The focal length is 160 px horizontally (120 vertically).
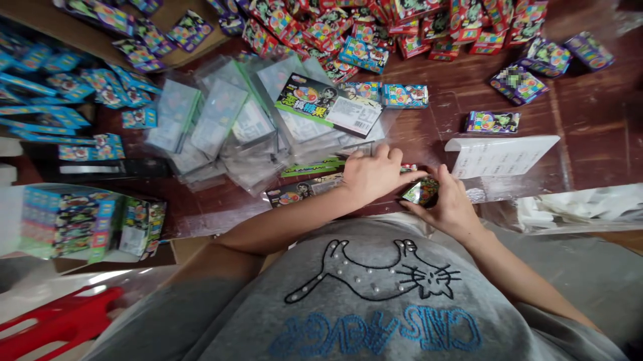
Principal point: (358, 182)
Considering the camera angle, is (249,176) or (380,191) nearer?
(380,191)

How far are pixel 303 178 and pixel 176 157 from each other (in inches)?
11.62

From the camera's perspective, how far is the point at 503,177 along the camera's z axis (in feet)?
0.997

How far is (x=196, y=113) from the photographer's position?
333mm

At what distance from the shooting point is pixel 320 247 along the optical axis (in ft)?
0.659

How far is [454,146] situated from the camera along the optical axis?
10.75 inches

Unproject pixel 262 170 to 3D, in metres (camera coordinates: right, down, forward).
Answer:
(-0.199, -0.033, 0.336)

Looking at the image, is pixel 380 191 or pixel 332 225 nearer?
pixel 380 191

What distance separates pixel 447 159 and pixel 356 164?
0.612 ft

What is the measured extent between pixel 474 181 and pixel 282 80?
0.431 m

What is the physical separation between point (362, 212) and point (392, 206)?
0.208 feet

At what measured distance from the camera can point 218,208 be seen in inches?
14.76

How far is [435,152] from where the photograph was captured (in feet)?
1.018

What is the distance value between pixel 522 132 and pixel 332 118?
34.7cm

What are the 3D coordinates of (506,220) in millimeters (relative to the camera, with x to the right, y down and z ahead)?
(552, 192, 604)

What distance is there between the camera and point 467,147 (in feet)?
0.829

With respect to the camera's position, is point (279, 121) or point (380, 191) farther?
point (279, 121)

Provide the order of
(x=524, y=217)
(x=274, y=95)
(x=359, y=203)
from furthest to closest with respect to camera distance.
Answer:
(x=524, y=217) > (x=274, y=95) > (x=359, y=203)

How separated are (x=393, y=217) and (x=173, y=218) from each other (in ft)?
1.718

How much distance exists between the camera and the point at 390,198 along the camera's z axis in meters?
0.325

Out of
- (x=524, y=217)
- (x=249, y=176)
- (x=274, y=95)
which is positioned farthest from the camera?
(x=524, y=217)

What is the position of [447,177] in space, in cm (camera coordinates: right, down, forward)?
(13.7, -0.9, 25.0)

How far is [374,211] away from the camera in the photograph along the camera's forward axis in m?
0.334
